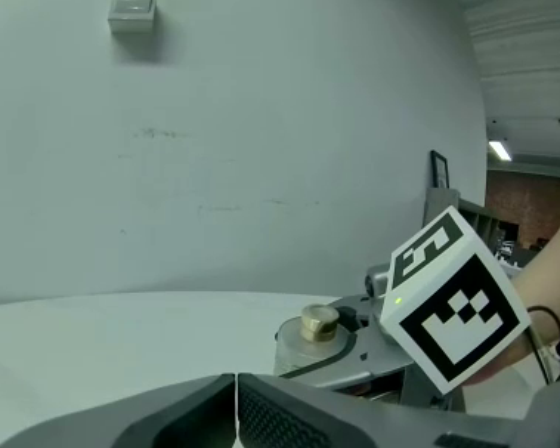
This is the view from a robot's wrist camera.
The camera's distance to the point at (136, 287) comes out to 38.6 centimeters.
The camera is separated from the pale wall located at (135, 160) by 36.8 centimeters.
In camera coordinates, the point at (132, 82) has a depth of 34.9 centimeters.
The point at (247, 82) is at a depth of 46.4 centimeters.
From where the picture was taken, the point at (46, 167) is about 28.1 centimeters away.
